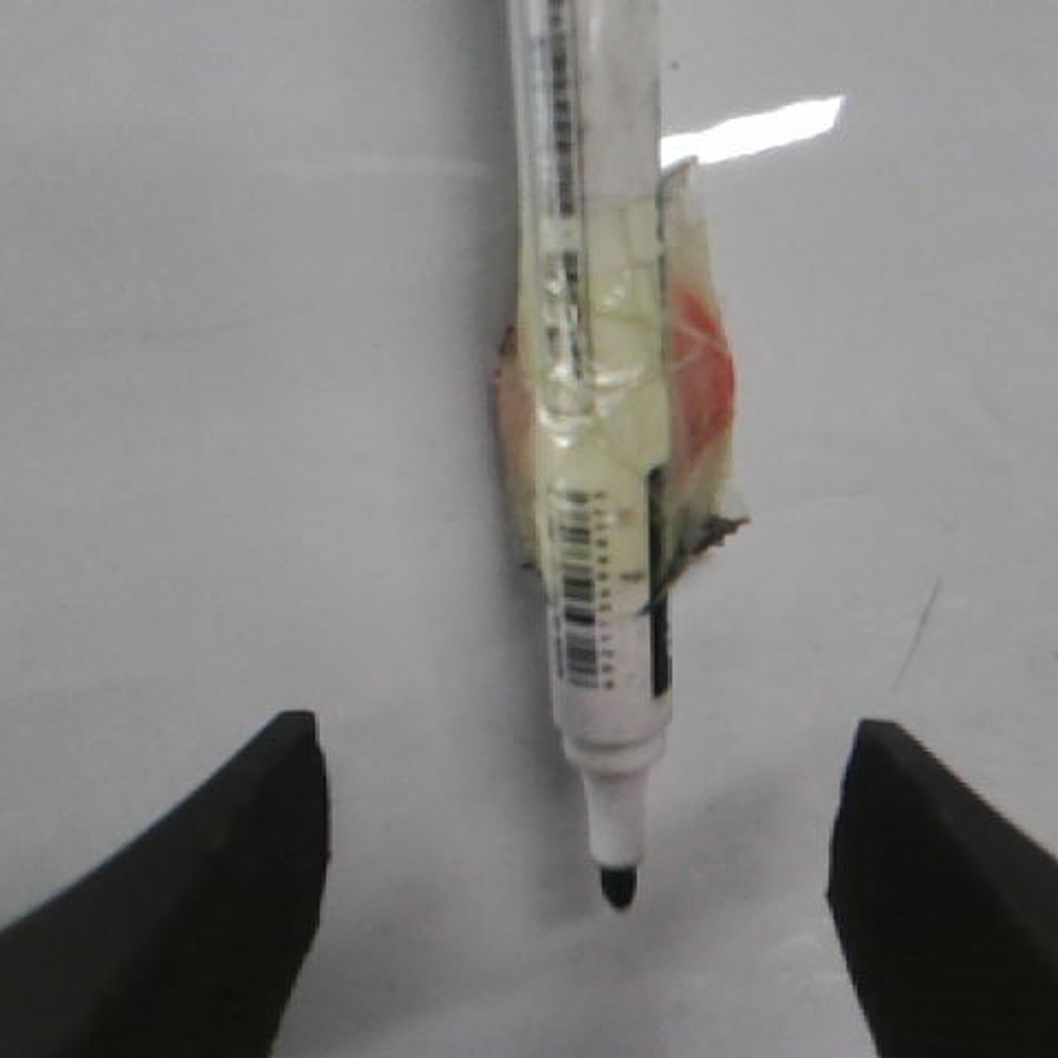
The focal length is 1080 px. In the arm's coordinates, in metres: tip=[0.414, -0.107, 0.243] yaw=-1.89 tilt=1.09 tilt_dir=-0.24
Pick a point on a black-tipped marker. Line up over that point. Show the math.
Black-tipped marker: at (616, 880)
Spot straight below the gripper: (618, 942)
Gap right in the image ≈ 0.001 m
Gap up in the image ≈ 0.004 m
Image right, in the arm's axes = (cos(yaw), sin(yaw)) = (cos(-1.89), sin(-1.89)) = (-0.314, -0.949)
Image up, in the arm's axes = (-sin(yaw), cos(yaw)) = (0.949, -0.314)
Move = gap right · image right + gap up · image up = 0.001 · (-0.314, -0.949) + 0.004 · (0.949, -0.314) = (0.003, -0.002) m
New position = tip + move = (0.414, -0.107) + (0.003, -0.002) = (0.417, -0.109) m
Length of the move = √(0.003² + (-0.002)²) = 0.004 m
Already lined up (within 0.02 m)? 0.004 < 0.02, so yes
